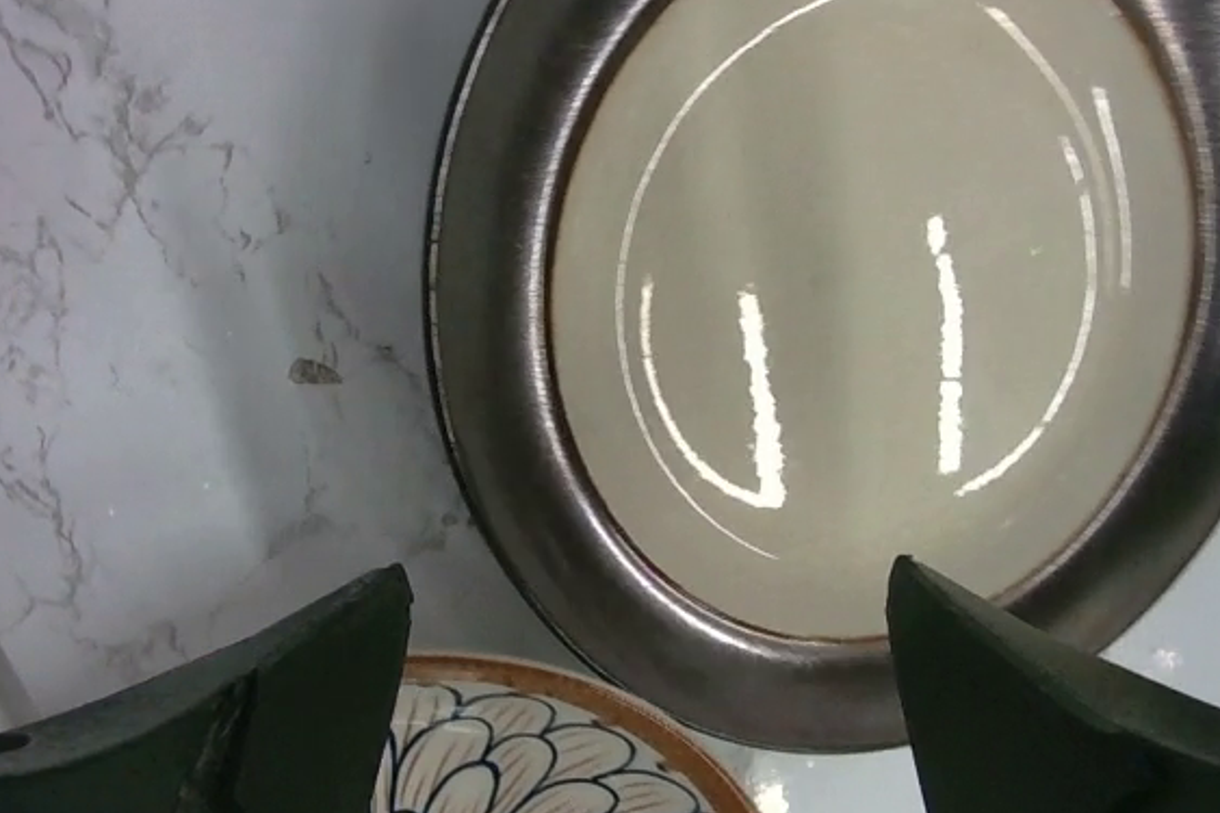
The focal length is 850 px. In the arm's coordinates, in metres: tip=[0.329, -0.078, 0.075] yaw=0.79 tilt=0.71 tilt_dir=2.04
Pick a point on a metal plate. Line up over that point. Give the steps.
Metal plate: at (570, 11)
Going straight down, the gripper lands at: (595, 519)
Offset right in the picture: about -0.005 m
Offset up in the picture: about 0.102 m
Picture right, in the arm's axes = (cos(yaw), sin(yaw)) = (cos(0.79), sin(0.79)) = (0.704, 0.710)
Picture up, in the arm's axes = (-sin(yaw), cos(yaw)) = (-0.710, 0.704)
Move = offset right * picture right + offset up * picture up = -0.005 * (0.704, 0.710) + 0.102 * (-0.710, 0.704) = (-0.076, 0.068) m
Goal = tip + move = (0.329, -0.078) + (-0.076, 0.068) = (0.253, -0.010) m
Length of the move = sqrt((-0.076)^2 + 0.068^2) = 0.102 m
Lined up before the move (within 0.02 m)? 0.102 >= 0.02, so no
